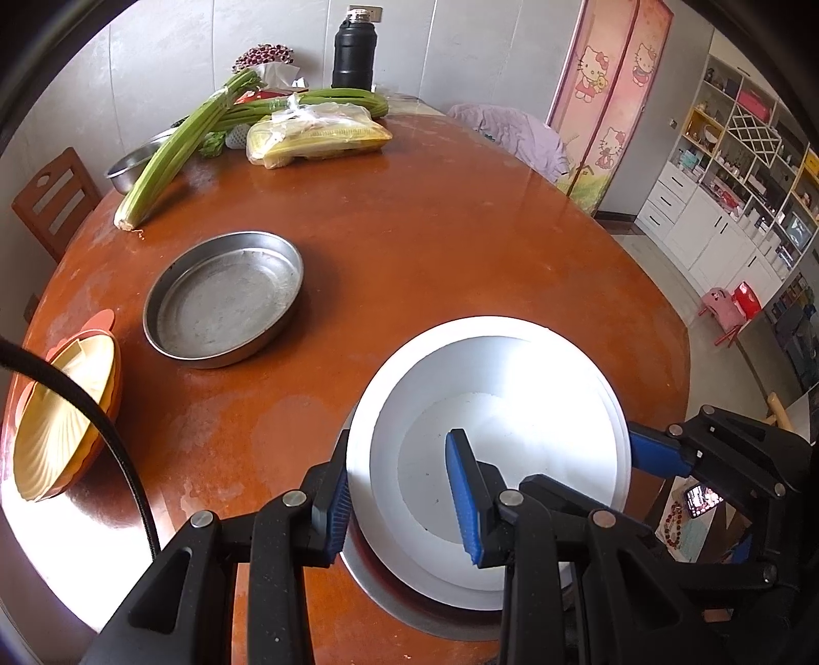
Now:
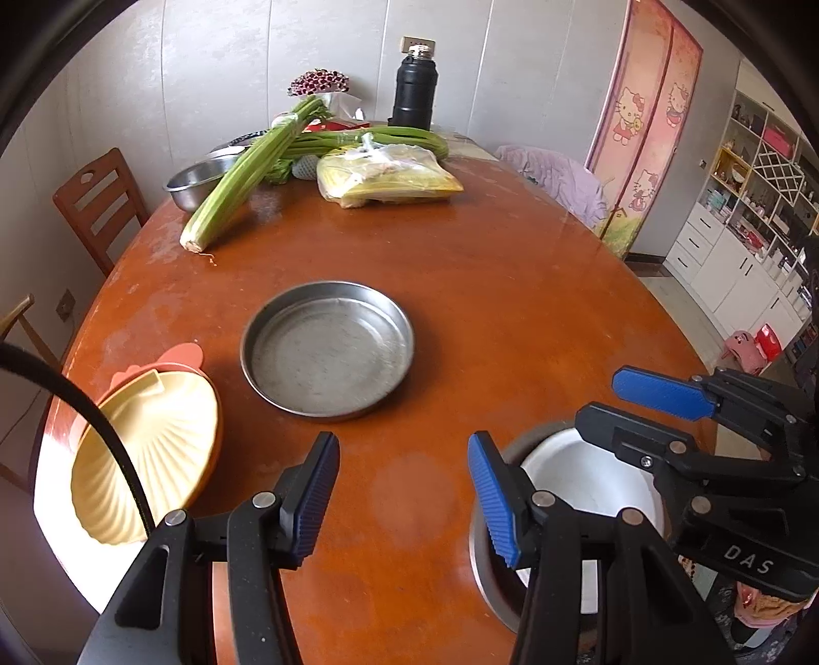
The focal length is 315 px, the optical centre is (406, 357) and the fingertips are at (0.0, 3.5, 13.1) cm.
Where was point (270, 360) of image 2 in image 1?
[174, 316]
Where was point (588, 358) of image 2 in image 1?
[516, 292]
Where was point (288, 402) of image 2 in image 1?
[182, 353]
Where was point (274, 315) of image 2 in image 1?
[181, 274]
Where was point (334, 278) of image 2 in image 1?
[239, 230]
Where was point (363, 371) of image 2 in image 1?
[256, 315]
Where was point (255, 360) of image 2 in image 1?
[160, 317]
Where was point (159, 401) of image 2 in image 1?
[80, 368]
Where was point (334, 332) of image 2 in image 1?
[235, 282]
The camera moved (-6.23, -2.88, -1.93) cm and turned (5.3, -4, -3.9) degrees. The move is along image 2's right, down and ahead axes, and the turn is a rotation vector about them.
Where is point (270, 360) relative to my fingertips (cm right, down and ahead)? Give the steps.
In image 1: (174, 316)
Lens distortion: too large to triangulate
Depth by eye ~ 24.1 cm
Right of the camera ~ -11.1 cm
Down from the camera ~ 0.2 cm
From the fingertips = (right, down, depth) - fingertips = (-11.1, 0.2, 24.1) - (0.0, 3.5, 13.1) = (-11.1, -3.3, 11.0) cm
If I closed now, would that point be between the fingertips? no
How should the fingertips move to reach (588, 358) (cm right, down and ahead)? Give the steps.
In image 1: (516, 292)
Lens distortion: too large to triangulate
Depth by eye ~ 28.6 cm
Right of the camera ~ 18.8 cm
Down from the camera ~ 0.1 cm
From the fingertips = (right, down, depth) - fingertips = (18.8, 0.1, 28.6) - (0.0, 3.5, 13.1) = (18.8, -3.4, 15.5) cm
If I closed now, would that point be between the fingertips? no
